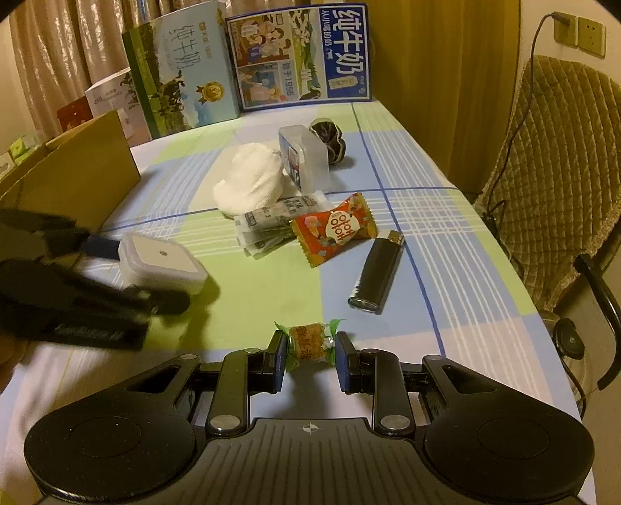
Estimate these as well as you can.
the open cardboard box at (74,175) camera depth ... 255 mm
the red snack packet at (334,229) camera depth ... 229 mm
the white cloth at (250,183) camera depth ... 278 mm
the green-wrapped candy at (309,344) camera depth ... 140 mm
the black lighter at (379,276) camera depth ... 206 mm
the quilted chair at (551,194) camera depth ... 473 mm
